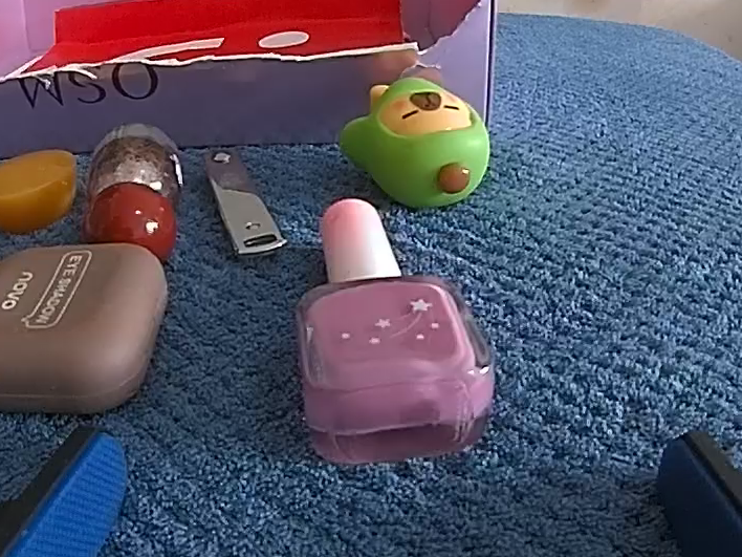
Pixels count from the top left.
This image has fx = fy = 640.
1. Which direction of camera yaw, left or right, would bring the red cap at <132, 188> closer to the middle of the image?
left
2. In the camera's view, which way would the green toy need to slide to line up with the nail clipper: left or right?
left
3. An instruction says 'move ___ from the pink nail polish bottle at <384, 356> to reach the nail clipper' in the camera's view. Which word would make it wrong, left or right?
right
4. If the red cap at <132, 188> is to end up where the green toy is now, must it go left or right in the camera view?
right
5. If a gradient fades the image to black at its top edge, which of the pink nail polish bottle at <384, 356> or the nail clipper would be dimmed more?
the nail clipper
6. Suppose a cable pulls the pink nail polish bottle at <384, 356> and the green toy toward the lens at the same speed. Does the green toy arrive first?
no
